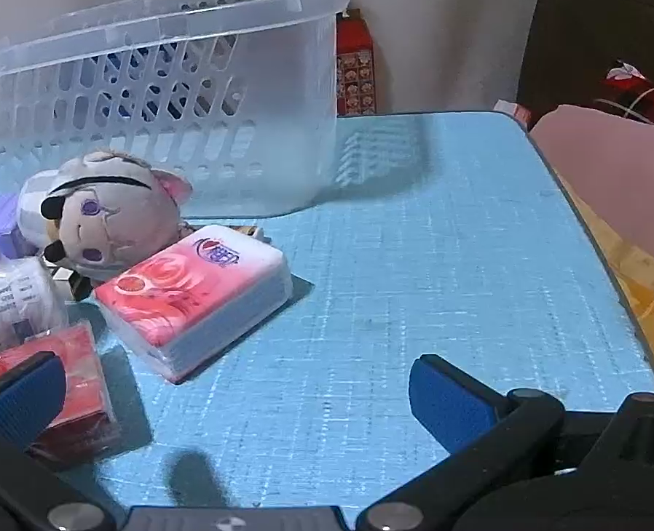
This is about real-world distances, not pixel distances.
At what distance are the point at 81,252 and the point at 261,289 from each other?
89mm

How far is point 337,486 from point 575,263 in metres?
0.168

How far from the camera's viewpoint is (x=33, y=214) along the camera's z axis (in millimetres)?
240

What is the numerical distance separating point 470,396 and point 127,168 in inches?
7.67

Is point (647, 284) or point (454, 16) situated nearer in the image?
point (647, 284)

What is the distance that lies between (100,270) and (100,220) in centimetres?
2.6

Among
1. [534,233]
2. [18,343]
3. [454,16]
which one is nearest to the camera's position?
[18,343]

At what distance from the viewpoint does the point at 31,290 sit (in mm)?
212

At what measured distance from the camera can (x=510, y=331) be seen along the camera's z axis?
22.4 centimetres

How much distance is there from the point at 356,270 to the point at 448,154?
0.492 ft

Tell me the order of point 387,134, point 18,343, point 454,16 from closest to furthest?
point 18,343 → point 387,134 → point 454,16

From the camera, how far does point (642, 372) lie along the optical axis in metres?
0.192

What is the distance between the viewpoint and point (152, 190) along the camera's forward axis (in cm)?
24.4

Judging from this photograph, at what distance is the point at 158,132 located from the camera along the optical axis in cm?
28.9

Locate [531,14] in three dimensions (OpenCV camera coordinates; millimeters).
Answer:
(514, -586, 1150)

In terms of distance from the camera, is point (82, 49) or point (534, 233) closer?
point (82, 49)

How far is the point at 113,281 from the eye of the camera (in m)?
0.231

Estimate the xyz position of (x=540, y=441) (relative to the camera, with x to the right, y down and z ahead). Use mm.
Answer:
(36, 29, 82)

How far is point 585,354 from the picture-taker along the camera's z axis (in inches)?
8.12

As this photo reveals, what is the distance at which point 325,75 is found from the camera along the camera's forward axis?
29.3 centimetres

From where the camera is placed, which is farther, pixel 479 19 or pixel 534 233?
pixel 479 19

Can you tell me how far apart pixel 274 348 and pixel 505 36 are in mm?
1195

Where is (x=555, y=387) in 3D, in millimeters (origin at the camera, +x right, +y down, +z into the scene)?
(90, 47, 195)
